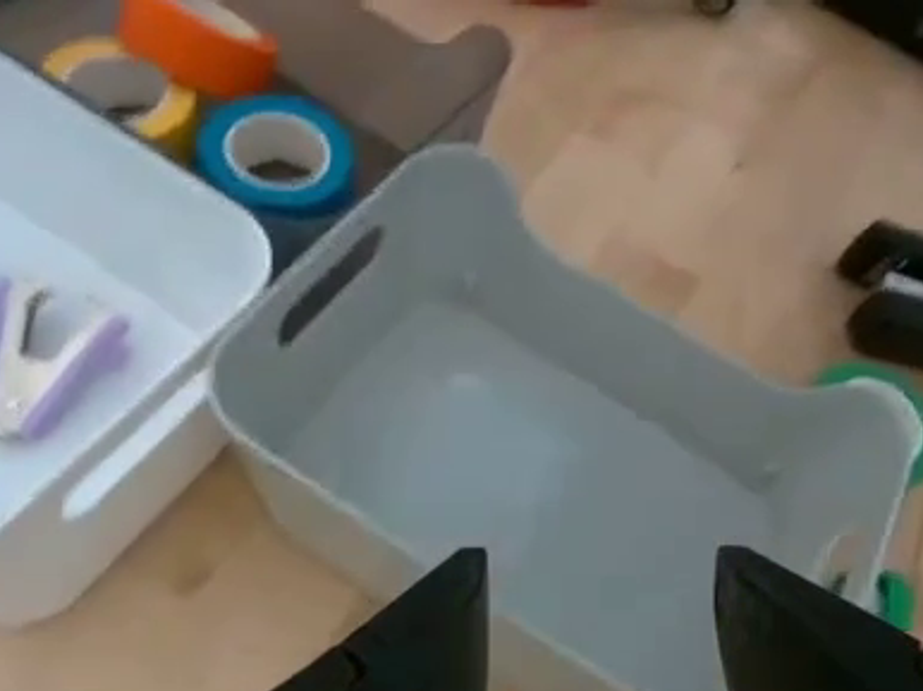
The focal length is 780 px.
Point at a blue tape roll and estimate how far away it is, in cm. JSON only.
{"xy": [269, 127], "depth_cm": 32.7}
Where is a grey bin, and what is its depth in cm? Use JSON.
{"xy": [465, 405], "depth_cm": 31.5}
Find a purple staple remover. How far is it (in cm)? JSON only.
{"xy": [34, 386], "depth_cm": 26.1}
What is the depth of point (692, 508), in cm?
31.6
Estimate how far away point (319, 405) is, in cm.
29.2
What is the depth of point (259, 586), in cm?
26.6
